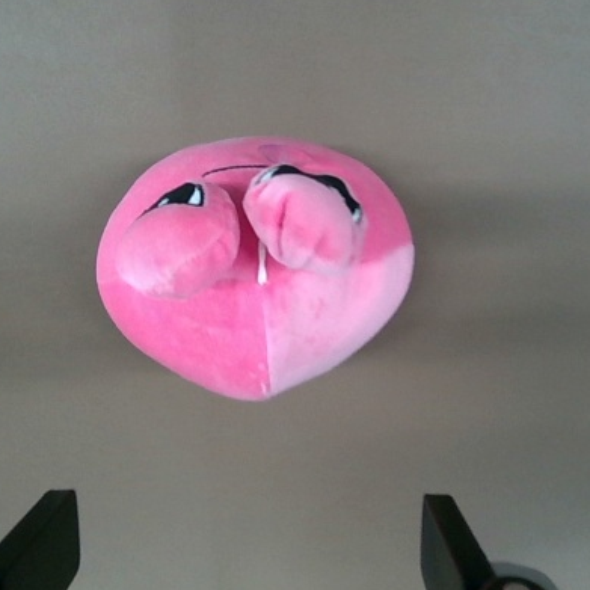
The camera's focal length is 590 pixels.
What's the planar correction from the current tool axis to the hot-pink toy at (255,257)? left by 0.6cm, up by 6.5cm
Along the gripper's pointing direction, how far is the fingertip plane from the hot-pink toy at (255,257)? roughly 11.2cm
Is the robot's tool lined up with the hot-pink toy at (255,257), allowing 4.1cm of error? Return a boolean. false
